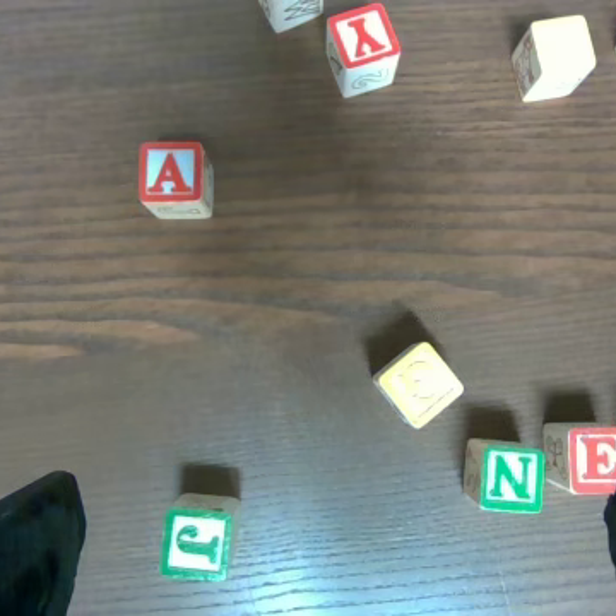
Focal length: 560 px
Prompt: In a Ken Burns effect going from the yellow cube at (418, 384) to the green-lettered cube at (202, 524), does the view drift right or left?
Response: Left

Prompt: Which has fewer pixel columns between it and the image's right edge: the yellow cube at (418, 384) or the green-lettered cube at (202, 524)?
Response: The yellow cube

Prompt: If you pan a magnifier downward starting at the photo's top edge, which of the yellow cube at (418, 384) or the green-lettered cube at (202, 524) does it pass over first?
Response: The yellow cube

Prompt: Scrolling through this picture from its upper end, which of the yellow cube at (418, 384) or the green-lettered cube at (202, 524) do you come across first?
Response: The yellow cube

